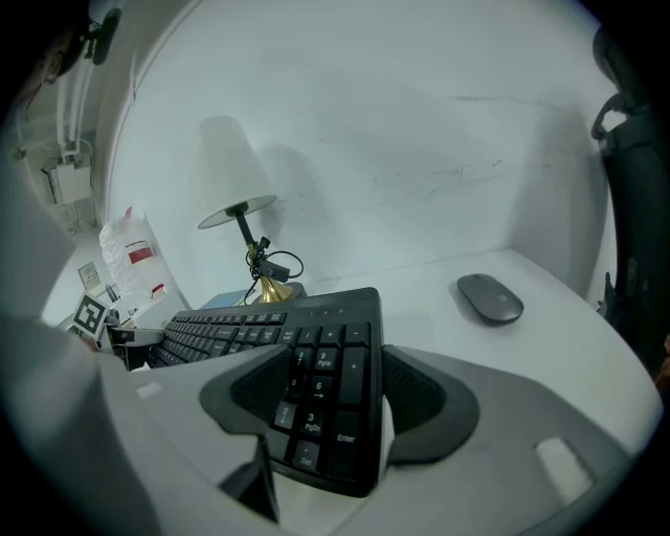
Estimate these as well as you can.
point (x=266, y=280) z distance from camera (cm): 29.9
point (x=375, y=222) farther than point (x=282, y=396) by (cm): 20.8
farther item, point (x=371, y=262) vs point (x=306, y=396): point (x=371, y=262)
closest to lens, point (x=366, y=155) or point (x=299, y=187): point (x=366, y=155)
